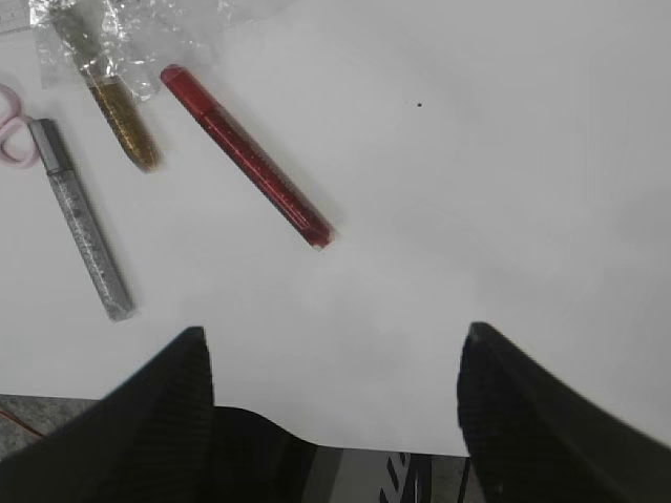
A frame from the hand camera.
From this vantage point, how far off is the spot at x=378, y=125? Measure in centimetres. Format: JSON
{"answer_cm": 27.3}
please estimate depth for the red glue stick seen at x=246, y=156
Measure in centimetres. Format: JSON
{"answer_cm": 28.1}
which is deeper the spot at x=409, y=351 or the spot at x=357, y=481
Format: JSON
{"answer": "spot at x=357, y=481"}
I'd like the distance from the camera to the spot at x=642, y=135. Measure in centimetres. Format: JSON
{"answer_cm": 24.9}
